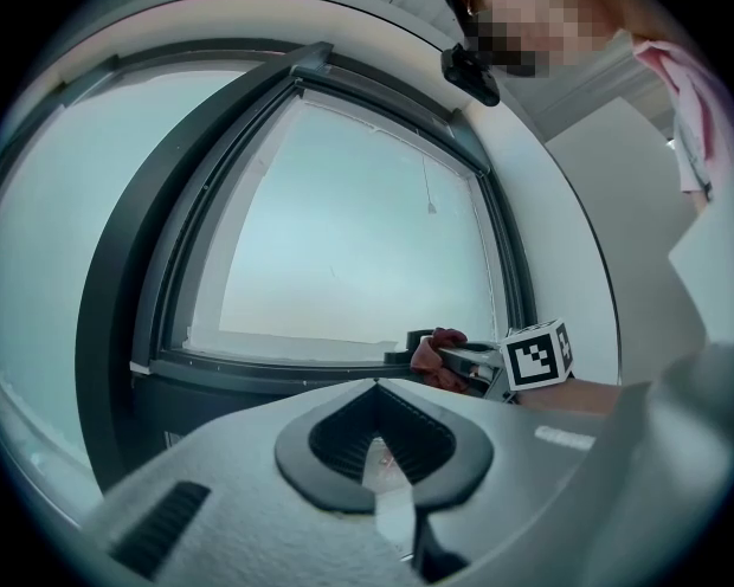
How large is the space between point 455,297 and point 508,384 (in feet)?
1.005

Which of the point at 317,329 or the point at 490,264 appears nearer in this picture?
the point at 317,329

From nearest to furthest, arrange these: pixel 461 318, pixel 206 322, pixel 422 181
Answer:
pixel 206 322
pixel 461 318
pixel 422 181

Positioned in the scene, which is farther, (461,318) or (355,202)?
(461,318)

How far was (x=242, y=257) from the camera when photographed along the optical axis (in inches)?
10.41

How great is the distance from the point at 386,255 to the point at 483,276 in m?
0.386

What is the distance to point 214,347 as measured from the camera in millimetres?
219

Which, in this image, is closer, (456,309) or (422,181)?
(456,309)

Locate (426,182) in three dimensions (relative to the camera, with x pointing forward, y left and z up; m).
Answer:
(0.525, -0.198, 0.371)

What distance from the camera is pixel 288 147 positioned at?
1.126 ft

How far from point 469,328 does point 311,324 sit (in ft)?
1.351

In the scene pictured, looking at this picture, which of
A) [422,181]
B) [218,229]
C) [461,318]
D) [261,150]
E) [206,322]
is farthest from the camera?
[422,181]

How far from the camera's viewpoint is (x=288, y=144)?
0.345 meters

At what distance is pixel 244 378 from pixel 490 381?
0.307 metres

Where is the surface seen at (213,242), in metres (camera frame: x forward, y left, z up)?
(0.245, 0.261, 0.088)

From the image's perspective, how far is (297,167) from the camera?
0.344 meters

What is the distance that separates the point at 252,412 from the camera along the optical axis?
0.212 ft

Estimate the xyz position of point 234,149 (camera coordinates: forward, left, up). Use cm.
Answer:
(22.6, 23.7, 25.8)

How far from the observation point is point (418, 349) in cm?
29.3

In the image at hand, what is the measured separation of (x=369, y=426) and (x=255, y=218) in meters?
0.358

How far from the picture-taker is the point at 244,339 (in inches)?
9.51

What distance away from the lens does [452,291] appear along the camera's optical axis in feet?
1.483

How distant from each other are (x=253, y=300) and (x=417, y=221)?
42.4 cm
